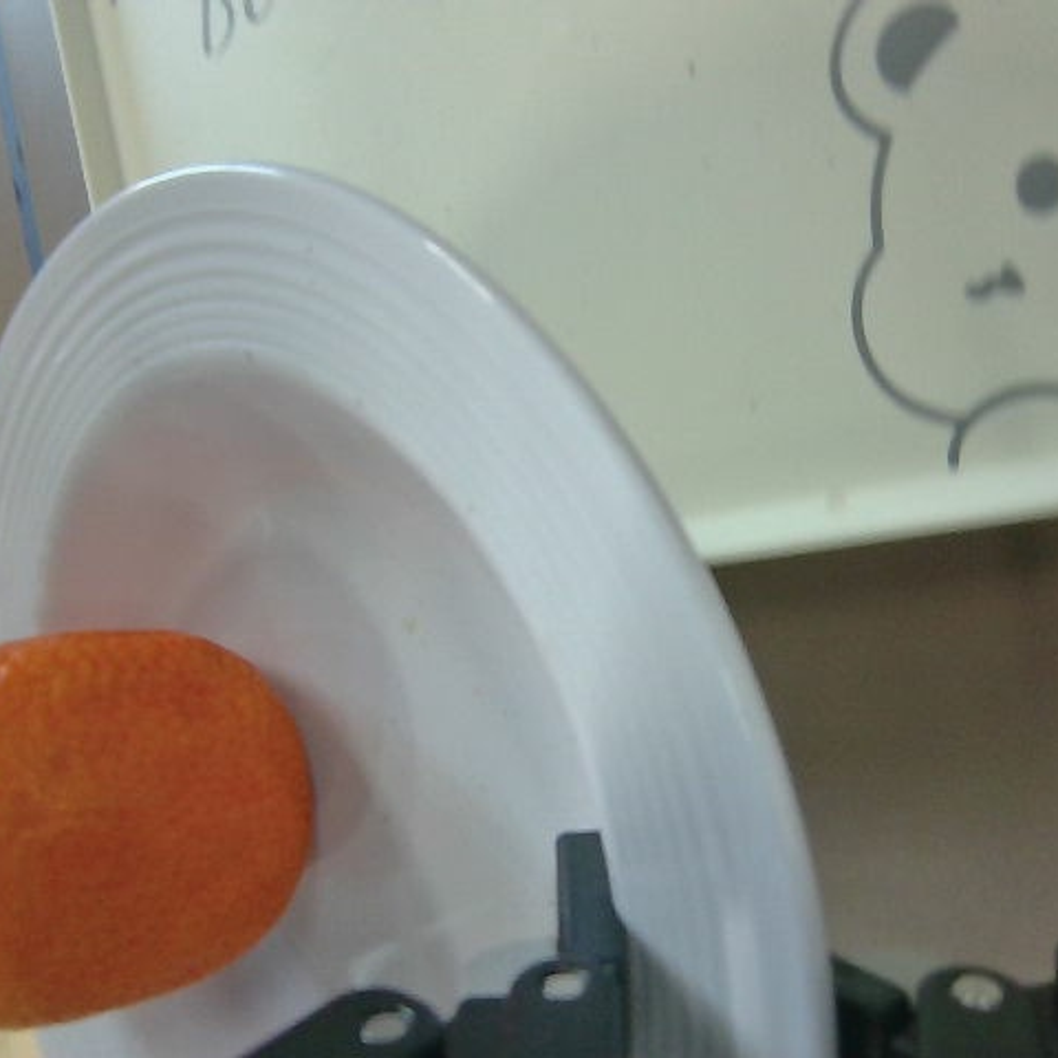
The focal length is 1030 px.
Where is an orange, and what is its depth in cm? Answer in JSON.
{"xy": [93, 794], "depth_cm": 17.6}
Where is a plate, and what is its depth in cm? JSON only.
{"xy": [270, 430], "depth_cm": 16.3}
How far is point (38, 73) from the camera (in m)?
0.407
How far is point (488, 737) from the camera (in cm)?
17.1
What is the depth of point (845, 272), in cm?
22.3
